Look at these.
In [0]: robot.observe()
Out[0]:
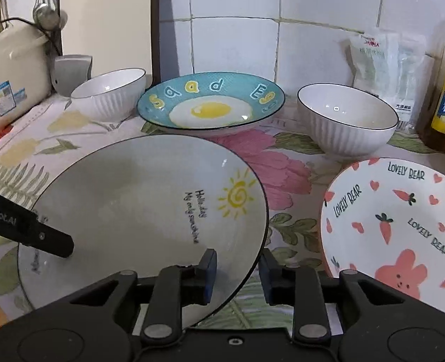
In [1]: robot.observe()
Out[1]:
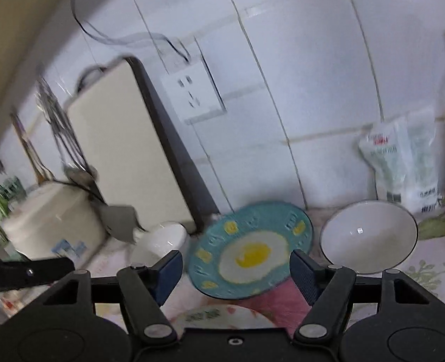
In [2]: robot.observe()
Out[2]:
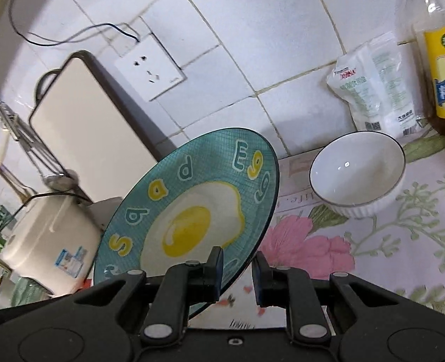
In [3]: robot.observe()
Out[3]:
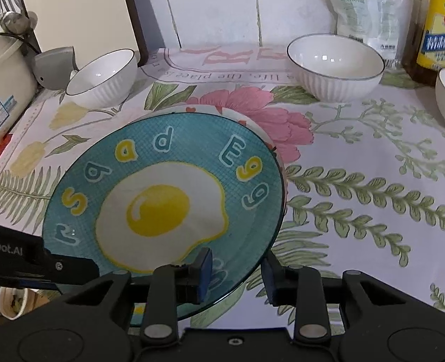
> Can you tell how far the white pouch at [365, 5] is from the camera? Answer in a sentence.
Relative to the camera, the white pouch at [365, 5] sits at a depth of 26.6 cm.
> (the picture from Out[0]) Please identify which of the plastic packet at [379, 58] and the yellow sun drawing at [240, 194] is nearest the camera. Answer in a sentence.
For the plastic packet at [379, 58] versus the yellow sun drawing at [240, 194], closer to the camera is the yellow sun drawing.
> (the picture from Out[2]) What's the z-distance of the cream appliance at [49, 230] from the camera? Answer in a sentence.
The camera is separated from the cream appliance at [49, 230] by 50.5 cm.
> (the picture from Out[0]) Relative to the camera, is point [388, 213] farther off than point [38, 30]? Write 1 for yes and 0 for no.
0
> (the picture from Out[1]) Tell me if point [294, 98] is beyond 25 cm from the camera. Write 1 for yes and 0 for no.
1
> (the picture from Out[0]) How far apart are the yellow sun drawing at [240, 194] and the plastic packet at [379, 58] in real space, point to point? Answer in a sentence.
Between the yellow sun drawing at [240, 194] and the plastic packet at [379, 58], the distance is 28.9 cm.
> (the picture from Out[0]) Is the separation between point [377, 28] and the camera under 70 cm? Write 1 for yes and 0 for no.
1
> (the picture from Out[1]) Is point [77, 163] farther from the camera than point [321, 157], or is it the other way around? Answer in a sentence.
Depth comparison of point [77, 163] and point [321, 157]: the farther is point [77, 163].
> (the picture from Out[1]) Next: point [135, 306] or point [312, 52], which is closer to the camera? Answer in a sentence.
Of the two, point [135, 306] and point [312, 52], the one nearest the camera is point [135, 306].
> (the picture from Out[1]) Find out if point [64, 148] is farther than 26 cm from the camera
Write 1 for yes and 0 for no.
1
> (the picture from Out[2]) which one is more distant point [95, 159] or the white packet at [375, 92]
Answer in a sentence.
Between point [95, 159] and the white packet at [375, 92], the greater distance from the camera belongs to point [95, 159].
